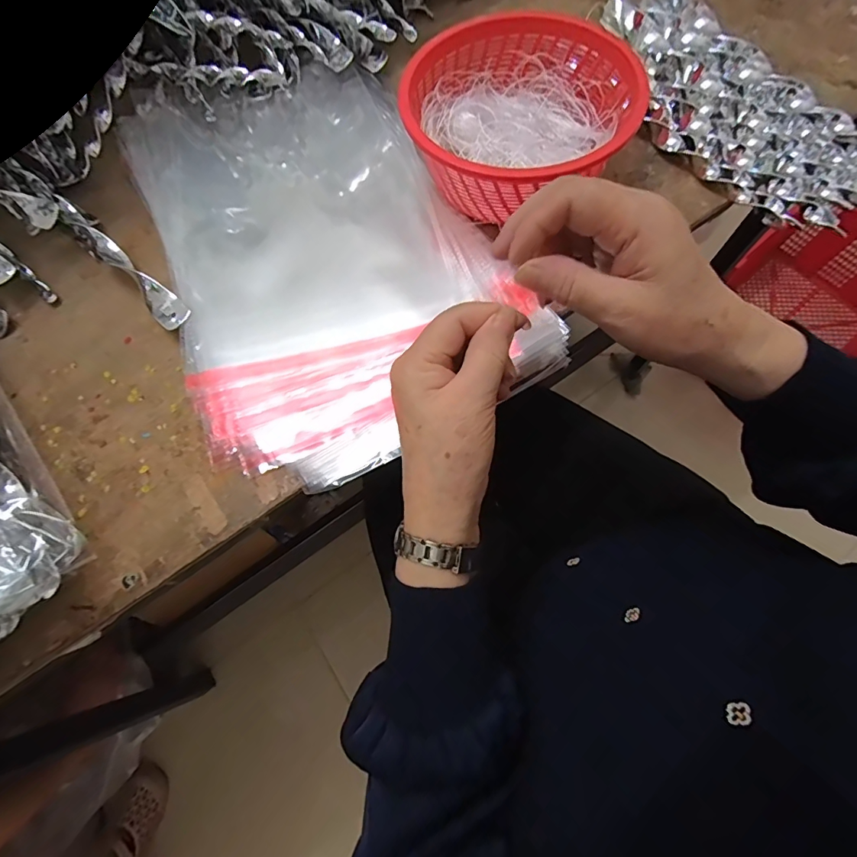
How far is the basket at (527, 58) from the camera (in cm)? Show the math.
Edge pixels: (422, 159), (631, 48)
Actual size ≈ 19.4 cm
Size in pixels = √((631 − 422)² + (159 − 48)²) = 237 px
Focal length ≈ 440 px
Depth = focal length × actual size / size in pixels = 440 × 19.4 / 237 = 36.0 cm
